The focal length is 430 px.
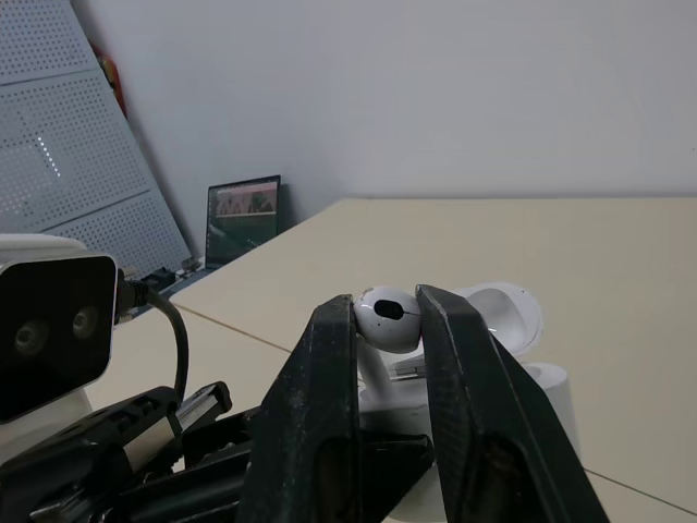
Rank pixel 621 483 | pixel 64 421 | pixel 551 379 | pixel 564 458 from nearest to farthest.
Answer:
pixel 564 458 < pixel 551 379 < pixel 64 421 < pixel 621 483

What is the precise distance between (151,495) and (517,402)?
0.276 feet

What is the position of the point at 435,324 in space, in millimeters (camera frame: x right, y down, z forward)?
(16, 13, 82)

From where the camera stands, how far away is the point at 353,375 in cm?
6.7

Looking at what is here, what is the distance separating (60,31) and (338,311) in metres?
1.41

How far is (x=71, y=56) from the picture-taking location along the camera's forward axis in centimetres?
112.5

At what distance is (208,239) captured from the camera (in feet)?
3.71

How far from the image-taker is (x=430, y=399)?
7.9 centimetres

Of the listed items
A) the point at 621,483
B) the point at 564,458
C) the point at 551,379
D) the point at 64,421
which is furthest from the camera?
the point at 621,483

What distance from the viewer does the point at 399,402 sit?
0.10 metres

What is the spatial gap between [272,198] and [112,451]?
0.93m

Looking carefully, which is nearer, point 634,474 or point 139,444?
point 139,444

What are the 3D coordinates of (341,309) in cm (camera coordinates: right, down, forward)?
(-0.2, 1.0, 8.4)

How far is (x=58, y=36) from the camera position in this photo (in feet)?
3.61

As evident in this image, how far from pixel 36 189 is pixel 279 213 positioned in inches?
25.88

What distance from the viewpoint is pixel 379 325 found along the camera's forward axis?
9.2cm

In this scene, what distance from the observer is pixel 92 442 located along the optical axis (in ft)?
0.33

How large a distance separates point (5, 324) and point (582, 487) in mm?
132

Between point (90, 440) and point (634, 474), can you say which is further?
point (634, 474)

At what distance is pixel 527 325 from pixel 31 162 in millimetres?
1335

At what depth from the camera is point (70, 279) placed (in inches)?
4.86

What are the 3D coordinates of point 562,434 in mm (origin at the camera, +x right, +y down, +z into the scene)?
(30, 25, 60)

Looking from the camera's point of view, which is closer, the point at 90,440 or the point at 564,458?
the point at 564,458
